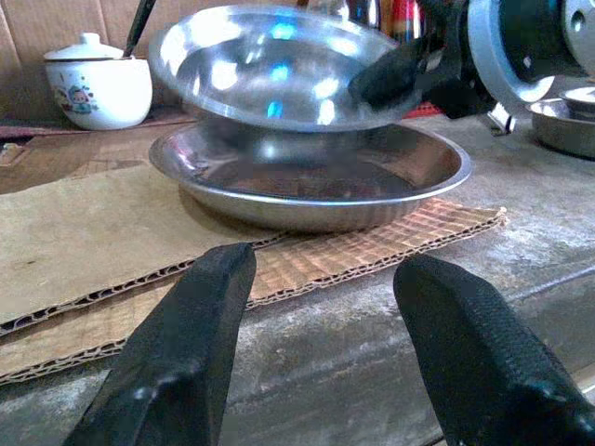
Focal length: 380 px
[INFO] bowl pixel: 271,66
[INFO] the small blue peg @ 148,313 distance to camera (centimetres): No small blue peg visible
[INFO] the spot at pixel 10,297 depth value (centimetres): 14.1
